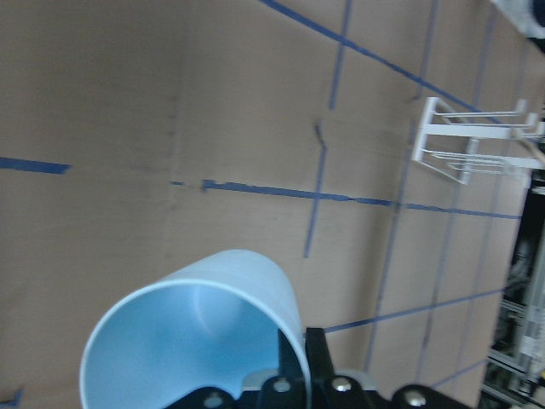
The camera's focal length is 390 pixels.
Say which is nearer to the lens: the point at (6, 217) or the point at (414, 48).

The point at (6, 217) sits closer.

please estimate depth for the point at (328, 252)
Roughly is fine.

The depth is 67 cm.

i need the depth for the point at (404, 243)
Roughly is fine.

Close to 83 cm.

